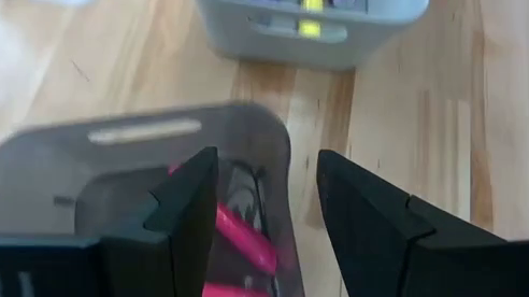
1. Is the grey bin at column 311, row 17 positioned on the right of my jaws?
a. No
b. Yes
b
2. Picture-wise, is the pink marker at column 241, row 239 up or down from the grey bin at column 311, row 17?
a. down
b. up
a
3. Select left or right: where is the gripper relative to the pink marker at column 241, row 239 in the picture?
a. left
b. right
b
